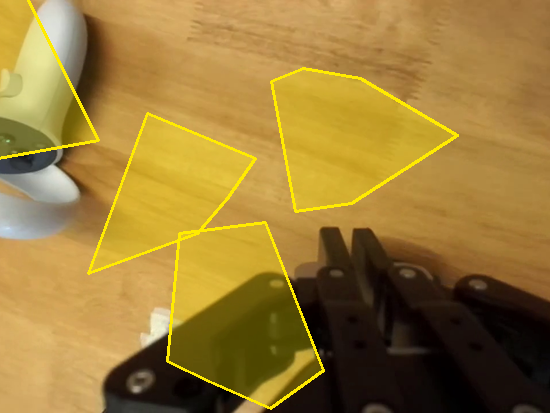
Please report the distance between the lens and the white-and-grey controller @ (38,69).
Around 9.5 inches.
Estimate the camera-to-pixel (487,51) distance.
Around 8.7 inches.
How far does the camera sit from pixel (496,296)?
Around 4.5 inches.
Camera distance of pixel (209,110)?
Around 10.1 inches.
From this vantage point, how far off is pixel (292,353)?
Around 5.0 inches.
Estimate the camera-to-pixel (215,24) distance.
Around 9.6 inches.
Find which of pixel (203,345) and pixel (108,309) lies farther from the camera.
Pixel (108,309).
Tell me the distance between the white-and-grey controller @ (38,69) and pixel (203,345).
Around 8.6 inches.
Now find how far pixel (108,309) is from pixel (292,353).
Around 8.8 inches.
